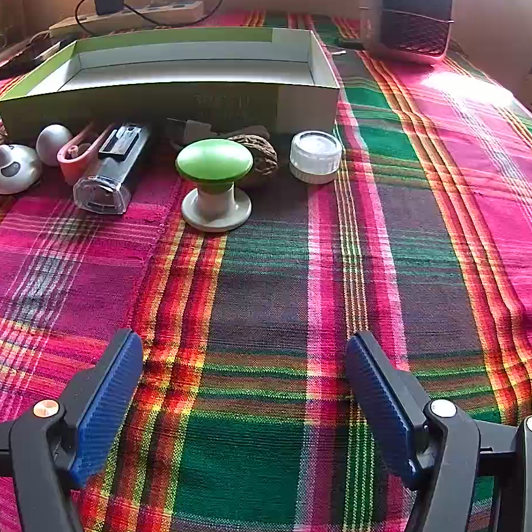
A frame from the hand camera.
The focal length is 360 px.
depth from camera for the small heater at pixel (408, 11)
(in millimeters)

Roughly 300mm from the viewpoint.

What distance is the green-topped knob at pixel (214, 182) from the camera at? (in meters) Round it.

It's roughly 0.14m from the lens.

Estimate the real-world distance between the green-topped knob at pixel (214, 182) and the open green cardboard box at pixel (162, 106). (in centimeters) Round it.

About 10cm.

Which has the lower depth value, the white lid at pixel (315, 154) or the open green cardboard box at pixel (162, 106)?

the white lid

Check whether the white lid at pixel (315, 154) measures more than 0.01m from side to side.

Yep

